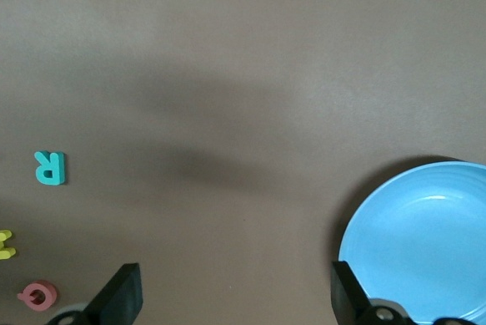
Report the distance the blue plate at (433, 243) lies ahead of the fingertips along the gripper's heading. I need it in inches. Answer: Approximately 5.7 inches.
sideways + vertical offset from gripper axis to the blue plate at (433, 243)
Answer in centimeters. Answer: Go 18.5 centimeters right and 5.1 centimeters down.
